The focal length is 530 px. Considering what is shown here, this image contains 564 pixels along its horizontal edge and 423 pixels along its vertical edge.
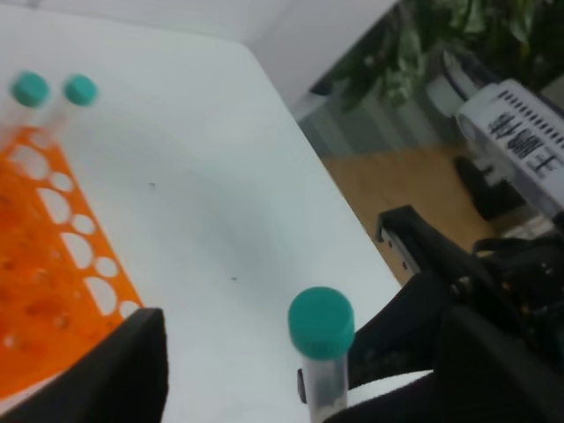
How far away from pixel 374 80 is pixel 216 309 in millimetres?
1269

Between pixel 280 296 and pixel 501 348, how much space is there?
1.548ft

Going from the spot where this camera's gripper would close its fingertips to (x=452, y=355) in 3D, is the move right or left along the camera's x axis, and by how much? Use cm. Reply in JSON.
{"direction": "right", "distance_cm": 3.2}

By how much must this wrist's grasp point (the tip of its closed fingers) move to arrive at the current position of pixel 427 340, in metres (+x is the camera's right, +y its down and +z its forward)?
(0.047, 0.015, 0.069)

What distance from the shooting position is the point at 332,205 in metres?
0.755

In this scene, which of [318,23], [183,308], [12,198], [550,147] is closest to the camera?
[550,147]

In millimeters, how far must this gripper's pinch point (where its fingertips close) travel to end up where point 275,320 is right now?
422

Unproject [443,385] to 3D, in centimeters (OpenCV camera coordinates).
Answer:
(3.5, 3.8, 12.1)

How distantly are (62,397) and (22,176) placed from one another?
33.6cm

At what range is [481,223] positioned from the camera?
11.869 feet

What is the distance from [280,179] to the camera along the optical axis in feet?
2.271

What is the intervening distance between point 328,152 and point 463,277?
2354 mm

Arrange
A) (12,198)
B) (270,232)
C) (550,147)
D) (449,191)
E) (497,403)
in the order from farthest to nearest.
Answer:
(449,191) → (270,232) → (12,198) → (550,147) → (497,403)

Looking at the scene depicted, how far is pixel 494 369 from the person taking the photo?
9.5 centimetres

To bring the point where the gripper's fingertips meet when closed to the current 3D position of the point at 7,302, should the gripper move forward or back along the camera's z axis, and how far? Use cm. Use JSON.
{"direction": "forward", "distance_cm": 20.5}

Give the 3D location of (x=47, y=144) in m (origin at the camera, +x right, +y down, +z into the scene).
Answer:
(-0.175, -0.051, 0.393)

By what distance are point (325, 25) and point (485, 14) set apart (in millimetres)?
711

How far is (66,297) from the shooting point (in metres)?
0.362

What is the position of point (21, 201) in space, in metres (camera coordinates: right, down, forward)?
(-0.183, -0.009, 0.372)

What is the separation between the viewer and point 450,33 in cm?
143.3

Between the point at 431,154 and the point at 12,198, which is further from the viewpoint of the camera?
the point at 431,154

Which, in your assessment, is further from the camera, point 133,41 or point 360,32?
point 360,32

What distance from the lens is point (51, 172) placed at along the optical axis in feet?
1.349

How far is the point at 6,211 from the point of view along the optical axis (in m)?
0.365

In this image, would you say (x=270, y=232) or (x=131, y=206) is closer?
(x=131, y=206)

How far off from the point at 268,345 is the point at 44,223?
0.767 feet

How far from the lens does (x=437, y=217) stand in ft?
10.191
